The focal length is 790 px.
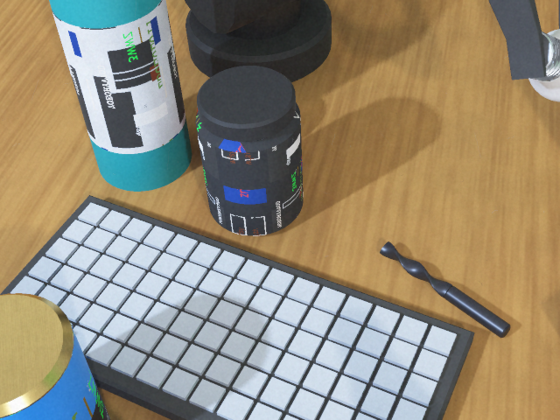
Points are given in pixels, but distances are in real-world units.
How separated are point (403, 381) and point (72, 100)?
0.398 meters

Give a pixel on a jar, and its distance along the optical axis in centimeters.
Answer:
(250,150), 51.2 centimeters

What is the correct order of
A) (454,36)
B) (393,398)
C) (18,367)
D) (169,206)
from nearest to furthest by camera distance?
(18,367) < (393,398) < (169,206) < (454,36)

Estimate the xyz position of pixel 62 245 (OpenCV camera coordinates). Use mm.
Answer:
(-154, 25, 560)

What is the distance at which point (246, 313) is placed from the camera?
512 millimetres

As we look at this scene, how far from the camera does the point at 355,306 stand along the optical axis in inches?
20.14

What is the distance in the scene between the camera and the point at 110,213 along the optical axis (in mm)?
579

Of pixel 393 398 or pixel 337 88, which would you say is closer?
pixel 393 398

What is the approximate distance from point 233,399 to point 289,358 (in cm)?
4.3

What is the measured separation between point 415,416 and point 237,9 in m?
0.350

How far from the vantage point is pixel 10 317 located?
403 millimetres

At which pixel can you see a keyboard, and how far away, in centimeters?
[234,328], 50.8 centimeters

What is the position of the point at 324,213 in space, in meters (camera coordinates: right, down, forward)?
(0.033, 0.003, 0.592)

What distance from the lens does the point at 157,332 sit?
1.656 ft

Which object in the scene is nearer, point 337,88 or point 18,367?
point 18,367

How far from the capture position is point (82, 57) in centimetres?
52.9

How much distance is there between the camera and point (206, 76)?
0.715 metres

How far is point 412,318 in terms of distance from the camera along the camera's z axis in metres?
0.503

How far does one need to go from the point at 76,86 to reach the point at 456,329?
31.2cm
